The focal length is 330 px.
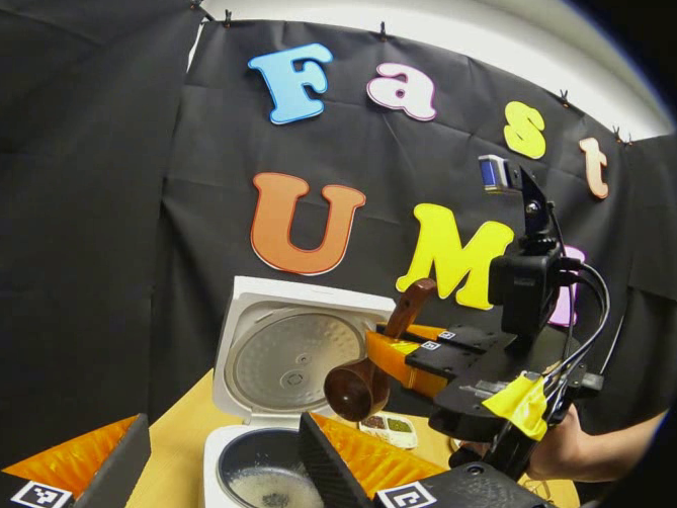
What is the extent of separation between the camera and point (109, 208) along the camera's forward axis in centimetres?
61.5

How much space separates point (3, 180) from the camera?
1.108ft

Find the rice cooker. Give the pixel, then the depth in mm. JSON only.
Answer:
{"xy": [267, 478], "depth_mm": 373}

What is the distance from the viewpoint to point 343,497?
82 mm

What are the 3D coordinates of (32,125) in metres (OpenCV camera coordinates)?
(-0.557, -0.319, 0.370)

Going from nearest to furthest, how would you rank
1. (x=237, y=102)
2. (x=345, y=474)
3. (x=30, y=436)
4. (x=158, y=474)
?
1. (x=345, y=474)
2. (x=158, y=474)
3. (x=30, y=436)
4. (x=237, y=102)

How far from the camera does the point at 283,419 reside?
42.1cm

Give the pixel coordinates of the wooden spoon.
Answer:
(369, 370)

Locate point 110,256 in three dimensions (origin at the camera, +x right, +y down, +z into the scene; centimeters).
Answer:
(-54.4, -0.2, 64.0)

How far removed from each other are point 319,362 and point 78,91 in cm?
77.6

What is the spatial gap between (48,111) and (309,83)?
0.707 m

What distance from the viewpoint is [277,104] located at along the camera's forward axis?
2.763 feet

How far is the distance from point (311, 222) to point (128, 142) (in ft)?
1.760

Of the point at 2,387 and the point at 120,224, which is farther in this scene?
the point at 120,224

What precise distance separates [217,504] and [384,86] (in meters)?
1.106

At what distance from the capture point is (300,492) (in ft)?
1.175

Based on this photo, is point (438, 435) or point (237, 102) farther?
point (237, 102)

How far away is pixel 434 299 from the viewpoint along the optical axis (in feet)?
2.953

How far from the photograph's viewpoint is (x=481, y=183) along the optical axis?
89.0 cm
